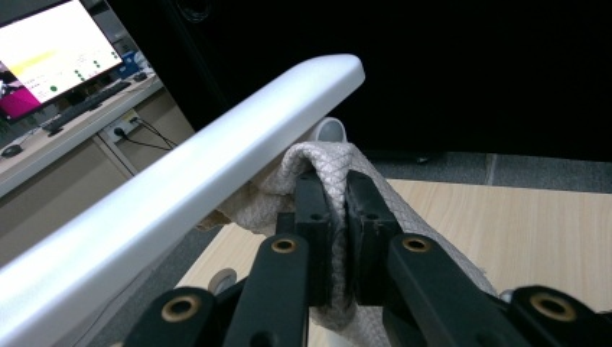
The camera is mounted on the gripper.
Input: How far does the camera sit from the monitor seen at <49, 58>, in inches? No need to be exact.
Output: about 59 in
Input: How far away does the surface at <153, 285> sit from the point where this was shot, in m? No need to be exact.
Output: about 1.49 m
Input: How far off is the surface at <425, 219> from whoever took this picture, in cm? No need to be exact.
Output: about 43 cm
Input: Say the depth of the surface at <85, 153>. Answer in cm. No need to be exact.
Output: about 135 cm
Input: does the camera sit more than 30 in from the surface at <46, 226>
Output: yes
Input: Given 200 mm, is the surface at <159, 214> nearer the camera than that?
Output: yes
